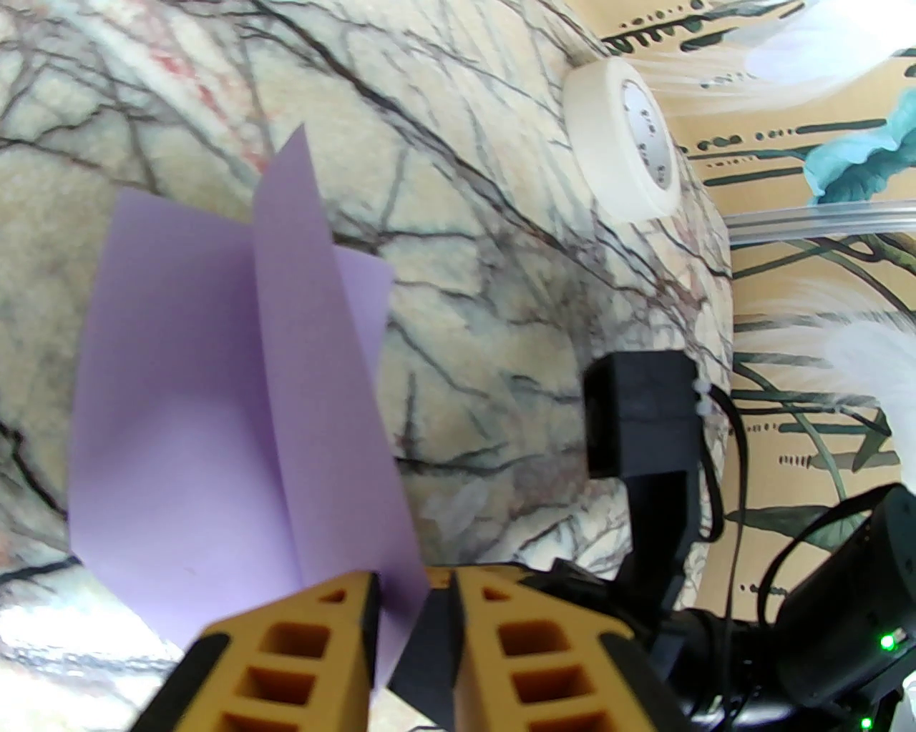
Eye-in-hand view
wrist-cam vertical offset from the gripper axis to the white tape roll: up: 7.6 centimetres
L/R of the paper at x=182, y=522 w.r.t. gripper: left
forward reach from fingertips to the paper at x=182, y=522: 2.6 centimetres
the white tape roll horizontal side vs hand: right
